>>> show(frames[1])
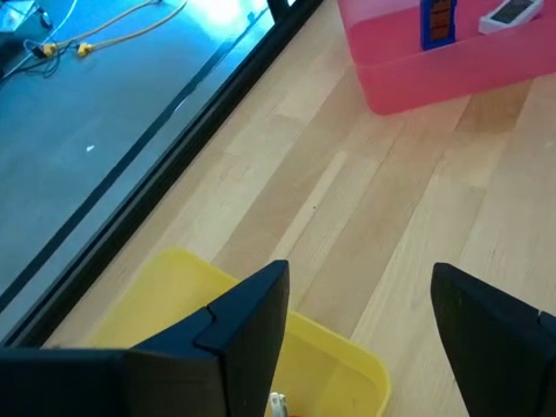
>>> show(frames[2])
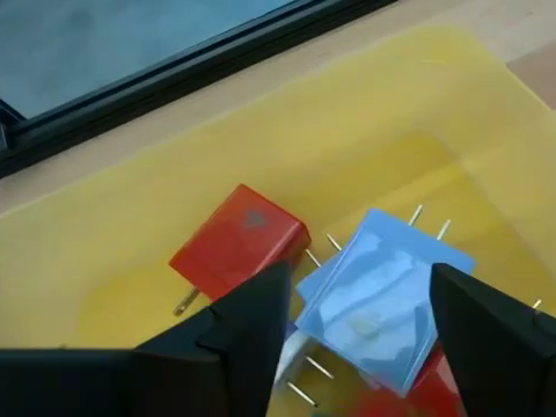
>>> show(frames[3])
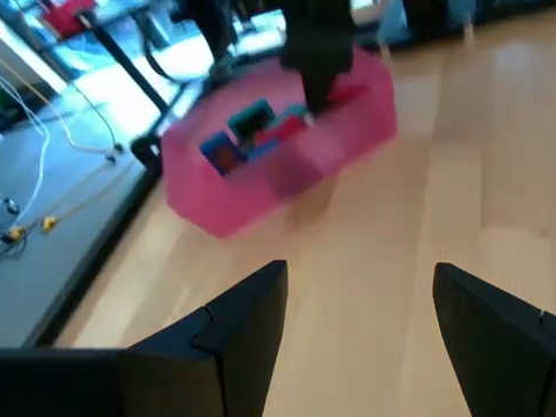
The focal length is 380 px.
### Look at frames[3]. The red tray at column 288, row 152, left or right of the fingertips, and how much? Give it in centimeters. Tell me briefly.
Approximately 4.6 centimeters left.

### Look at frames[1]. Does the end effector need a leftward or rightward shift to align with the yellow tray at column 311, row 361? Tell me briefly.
Confirmed: left.

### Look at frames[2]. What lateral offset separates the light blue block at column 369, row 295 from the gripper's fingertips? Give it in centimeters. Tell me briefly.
It's 0.6 centimeters right.

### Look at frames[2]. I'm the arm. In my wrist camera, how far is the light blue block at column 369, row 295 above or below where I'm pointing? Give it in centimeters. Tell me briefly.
Just 1.9 centimeters down.

